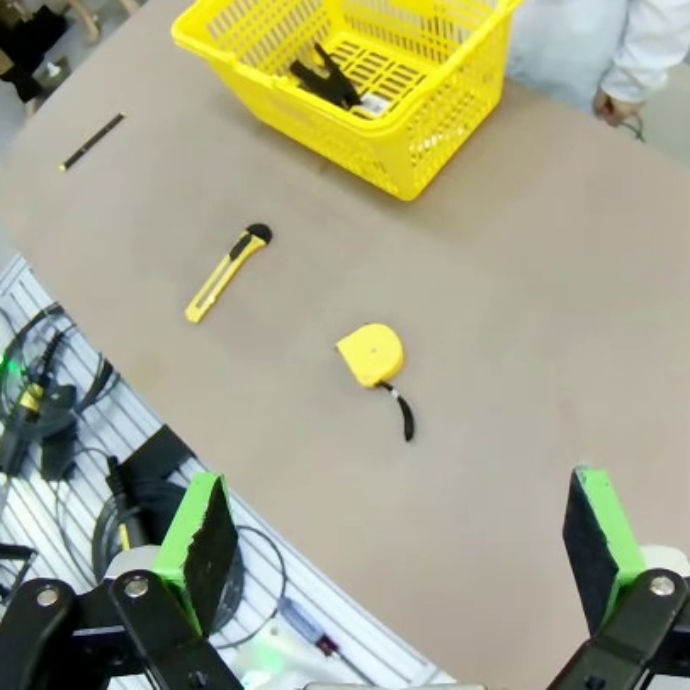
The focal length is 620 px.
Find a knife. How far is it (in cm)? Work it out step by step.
Location: (226, 271)
Opposite edges: (185, 318), (266, 226)
Size in the image = √((266 − 185)² + (318 − 226)²) = 123 px
Real size ≈ 14.6 cm
Depth = focal length × real size / size in the image = 620 × 14.6 / 123 = 73.6 cm
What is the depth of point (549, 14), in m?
0.731
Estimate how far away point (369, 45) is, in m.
0.819
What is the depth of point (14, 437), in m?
0.826
